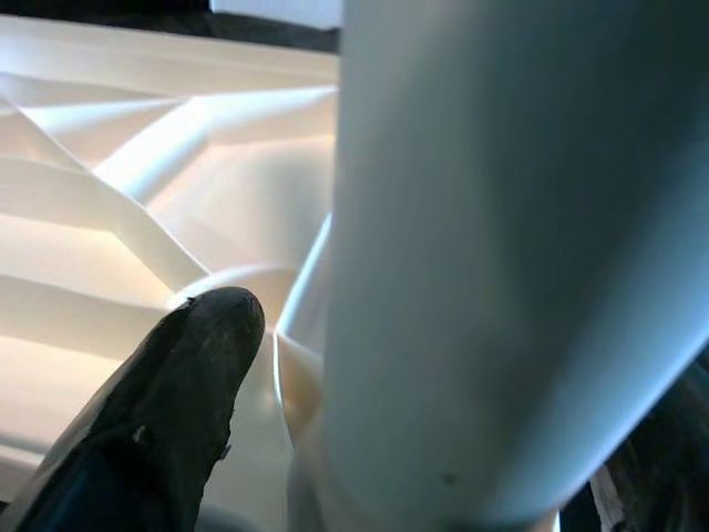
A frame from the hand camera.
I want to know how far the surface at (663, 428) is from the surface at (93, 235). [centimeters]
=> 20.2
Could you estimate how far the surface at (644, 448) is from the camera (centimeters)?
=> 6.2
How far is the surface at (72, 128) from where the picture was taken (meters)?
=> 0.228
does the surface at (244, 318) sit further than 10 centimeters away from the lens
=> no
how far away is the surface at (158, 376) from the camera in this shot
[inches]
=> 2.6
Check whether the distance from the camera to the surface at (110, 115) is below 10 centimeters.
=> no
